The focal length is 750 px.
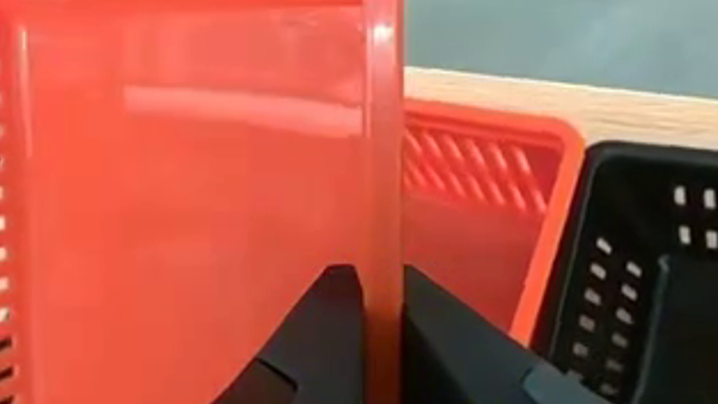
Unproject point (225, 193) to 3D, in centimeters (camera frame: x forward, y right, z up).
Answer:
(16.3, -2.9, 0.2)

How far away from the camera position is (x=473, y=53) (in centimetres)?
147.2

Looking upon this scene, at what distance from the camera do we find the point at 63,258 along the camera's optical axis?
0.590ft

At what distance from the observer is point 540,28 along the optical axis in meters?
1.418

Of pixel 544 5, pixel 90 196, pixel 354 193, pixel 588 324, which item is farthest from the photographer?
pixel 544 5

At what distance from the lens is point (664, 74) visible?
129.2 centimetres

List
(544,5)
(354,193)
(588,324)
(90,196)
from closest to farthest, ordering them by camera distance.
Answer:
1. (354,193)
2. (90,196)
3. (588,324)
4. (544,5)

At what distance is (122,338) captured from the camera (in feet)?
0.577

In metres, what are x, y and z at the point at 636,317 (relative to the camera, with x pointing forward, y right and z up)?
(0.221, 0.079, -0.033)

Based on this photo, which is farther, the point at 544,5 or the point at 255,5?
the point at 544,5

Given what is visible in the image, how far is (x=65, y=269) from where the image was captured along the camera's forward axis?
18.0 centimetres

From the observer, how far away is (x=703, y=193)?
7.81 inches

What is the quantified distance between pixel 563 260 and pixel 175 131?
0.103m

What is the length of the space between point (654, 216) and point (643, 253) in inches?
0.54

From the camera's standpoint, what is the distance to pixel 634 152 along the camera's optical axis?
0.646 ft

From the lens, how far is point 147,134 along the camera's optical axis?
0.169 meters

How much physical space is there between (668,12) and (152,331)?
1334 mm

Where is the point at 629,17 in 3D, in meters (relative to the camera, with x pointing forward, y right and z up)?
(1.345, 0.476, 0.327)

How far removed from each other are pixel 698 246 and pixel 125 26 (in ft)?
0.543

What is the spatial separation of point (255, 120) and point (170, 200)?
0.092 feet

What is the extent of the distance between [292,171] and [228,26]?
35 mm

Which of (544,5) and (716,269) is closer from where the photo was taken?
(716,269)

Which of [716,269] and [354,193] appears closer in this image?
[354,193]
